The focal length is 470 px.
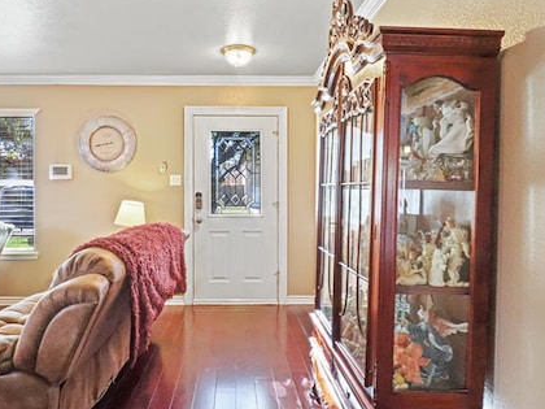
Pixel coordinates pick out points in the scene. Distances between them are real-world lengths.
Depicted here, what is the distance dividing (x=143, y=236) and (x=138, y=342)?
2.00 ft

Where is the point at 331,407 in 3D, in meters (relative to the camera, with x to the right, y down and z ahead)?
(0.27, 0.93, 2.18)

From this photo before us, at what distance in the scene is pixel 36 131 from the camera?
4757 millimetres

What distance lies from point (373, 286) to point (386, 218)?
0.24 meters

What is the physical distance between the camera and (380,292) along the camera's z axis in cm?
161

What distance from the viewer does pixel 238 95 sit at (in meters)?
4.97

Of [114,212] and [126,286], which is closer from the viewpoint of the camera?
[126,286]

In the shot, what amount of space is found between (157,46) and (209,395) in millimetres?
2722

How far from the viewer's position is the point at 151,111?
488 cm

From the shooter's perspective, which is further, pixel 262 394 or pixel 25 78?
pixel 25 78

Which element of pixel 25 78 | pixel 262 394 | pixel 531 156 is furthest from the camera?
pixel 25 78

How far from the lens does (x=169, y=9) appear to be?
3067 millimetres

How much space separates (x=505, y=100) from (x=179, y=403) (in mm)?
2263

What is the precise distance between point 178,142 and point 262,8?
215 cm

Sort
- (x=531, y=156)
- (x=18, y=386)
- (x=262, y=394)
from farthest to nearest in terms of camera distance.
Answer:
(x=262, y=394), (x=18, y=386), (x=531, y=156)

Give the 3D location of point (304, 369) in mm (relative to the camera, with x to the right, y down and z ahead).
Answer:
(213, 1136, 3247)

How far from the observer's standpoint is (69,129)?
4.79m

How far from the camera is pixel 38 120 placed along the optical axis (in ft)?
15.6

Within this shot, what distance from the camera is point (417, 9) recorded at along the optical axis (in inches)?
93.1

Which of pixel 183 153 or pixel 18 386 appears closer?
pixel 18 386

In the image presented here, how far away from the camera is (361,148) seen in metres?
1.91

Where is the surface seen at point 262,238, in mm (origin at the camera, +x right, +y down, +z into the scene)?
(-113, 362, 5016)

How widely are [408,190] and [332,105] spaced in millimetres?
851
